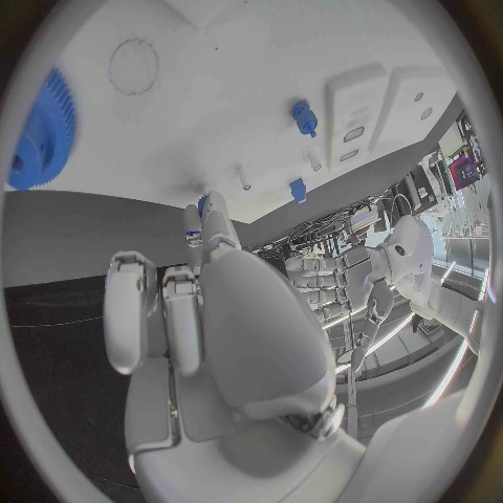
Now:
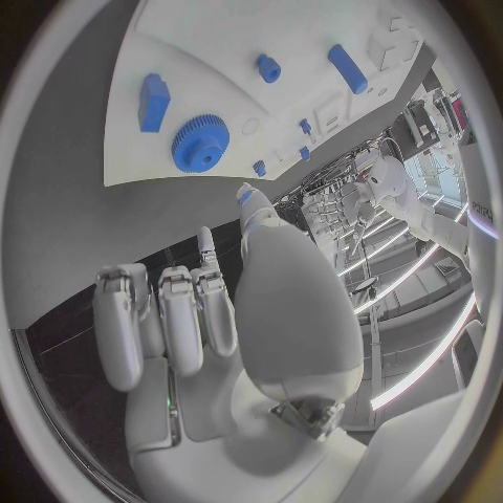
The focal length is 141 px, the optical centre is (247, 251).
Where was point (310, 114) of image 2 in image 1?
[318, 93]
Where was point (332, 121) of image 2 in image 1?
[353, 135]
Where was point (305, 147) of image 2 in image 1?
[300, 179]
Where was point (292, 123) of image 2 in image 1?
[276, 100]
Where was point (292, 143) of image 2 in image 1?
[277, 161]
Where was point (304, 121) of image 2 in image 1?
[302, 104]
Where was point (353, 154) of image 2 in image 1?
[352, 210]
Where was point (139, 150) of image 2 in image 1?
out of view
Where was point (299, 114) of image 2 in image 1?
[291, 78]
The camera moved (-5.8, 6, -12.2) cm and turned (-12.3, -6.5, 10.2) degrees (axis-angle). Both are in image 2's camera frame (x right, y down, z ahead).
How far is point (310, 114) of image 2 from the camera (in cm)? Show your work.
Same point in image 1: (318, 93)
Lens distortion: too large to triangulate
Depth by eye ≈ 16.6 cm
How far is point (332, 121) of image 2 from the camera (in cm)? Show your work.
Same point in image 1: (353, 135)
Lens distortion: too large to triangulate
Depth by eye ≈ 18.5 cm
